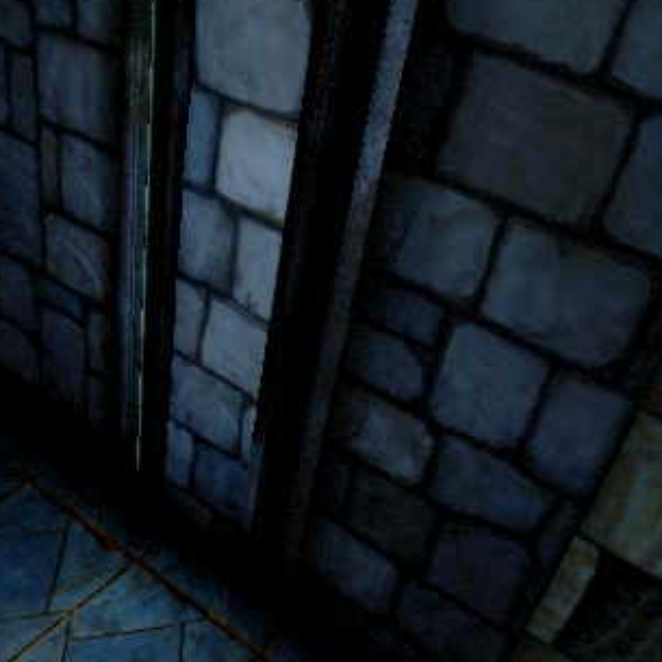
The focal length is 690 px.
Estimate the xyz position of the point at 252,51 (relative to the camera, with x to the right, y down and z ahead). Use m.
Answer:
(-0.30, -1.08, 2.71)

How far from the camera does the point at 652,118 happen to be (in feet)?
6.57

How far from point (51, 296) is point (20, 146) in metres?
0.85

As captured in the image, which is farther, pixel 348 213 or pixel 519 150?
pixel 348 213

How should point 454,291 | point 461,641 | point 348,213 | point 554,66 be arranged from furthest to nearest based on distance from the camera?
point 461,641, point 348,213, point 454,291, point 554,66

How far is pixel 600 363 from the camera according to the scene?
2.36 metres

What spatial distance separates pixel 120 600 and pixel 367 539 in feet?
4.73

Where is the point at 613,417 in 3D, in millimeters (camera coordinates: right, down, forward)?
(1006, 310, 2415)

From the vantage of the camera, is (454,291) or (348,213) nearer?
(454,291)

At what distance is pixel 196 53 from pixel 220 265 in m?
0.91

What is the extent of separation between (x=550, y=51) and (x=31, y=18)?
249cm

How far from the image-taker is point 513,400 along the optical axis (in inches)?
103

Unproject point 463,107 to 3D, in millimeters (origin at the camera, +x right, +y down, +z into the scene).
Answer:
(448, -749, 2310)

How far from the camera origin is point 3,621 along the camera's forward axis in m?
3.59

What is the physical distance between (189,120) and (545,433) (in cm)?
196

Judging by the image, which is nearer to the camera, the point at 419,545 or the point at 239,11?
the point at 239,11

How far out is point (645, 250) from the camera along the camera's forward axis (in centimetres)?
214

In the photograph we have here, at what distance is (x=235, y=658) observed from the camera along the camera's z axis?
3.61 metres

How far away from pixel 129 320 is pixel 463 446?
1.93m

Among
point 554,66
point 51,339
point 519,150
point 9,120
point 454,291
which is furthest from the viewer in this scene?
point 51,339

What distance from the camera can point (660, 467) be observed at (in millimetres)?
2411

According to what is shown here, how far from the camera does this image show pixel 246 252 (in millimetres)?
3115

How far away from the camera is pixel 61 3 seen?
126 inches
